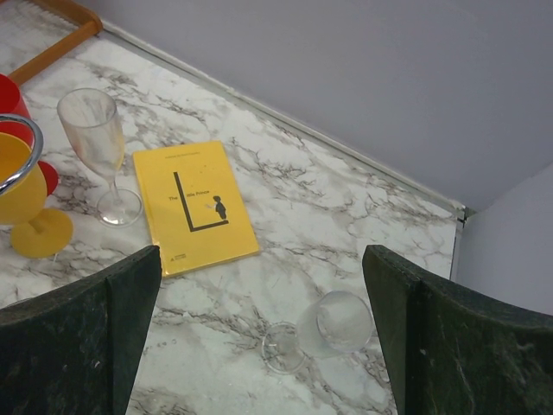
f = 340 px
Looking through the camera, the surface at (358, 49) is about 538 millimetres away.
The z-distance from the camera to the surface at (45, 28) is 643 millimetres.
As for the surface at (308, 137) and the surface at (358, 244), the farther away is the surface at (308, 137).
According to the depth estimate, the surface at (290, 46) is 579 millimetres from the camera.
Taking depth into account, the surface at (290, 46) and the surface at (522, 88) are 361 millimetres apart.
